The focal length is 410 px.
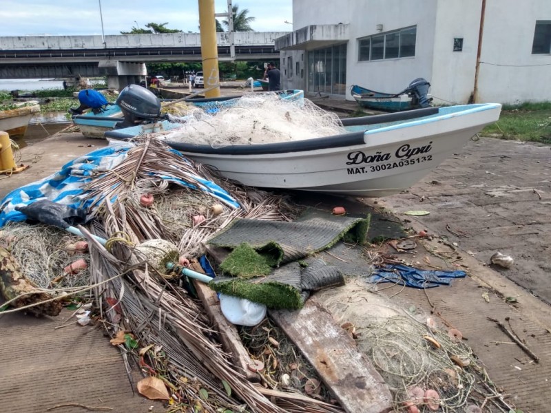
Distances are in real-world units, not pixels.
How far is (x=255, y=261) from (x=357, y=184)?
2.05 m

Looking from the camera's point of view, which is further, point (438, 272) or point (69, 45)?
point (69, 45)

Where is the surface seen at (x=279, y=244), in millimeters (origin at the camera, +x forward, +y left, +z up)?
(3143, -34, -290)

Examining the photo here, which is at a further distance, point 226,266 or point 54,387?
point 226,266

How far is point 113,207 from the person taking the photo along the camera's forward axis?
3.81m

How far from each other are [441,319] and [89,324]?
2508 millimetres

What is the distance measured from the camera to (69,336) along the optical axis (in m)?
2.86

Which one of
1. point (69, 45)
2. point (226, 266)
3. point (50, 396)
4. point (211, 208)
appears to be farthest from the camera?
point (69, 45)

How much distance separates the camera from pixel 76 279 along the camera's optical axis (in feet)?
11.2

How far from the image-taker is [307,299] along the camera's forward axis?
2756 mm

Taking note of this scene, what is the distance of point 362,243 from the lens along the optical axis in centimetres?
392

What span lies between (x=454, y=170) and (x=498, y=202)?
191cm

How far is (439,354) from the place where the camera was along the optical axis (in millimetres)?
2410

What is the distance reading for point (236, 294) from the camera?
2.63 meters

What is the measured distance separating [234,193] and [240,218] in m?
0.81

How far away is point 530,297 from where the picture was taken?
3.20 meters

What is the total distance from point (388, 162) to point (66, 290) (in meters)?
3.17

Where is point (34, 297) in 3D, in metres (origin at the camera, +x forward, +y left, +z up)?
(3.04, 1.77, -0.67)

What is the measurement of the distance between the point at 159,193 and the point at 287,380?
2.56m

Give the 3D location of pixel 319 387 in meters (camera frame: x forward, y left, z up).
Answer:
(2.21, -0.23, -0.97)

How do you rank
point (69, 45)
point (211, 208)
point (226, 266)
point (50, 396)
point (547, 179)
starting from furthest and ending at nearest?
1. point (69, 45)
2. point (547, 179)
3. point (211, 208)
4. point (226, 266)
5. point (50, 396)

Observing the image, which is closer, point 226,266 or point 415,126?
point 226,266

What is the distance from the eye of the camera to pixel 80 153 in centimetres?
870
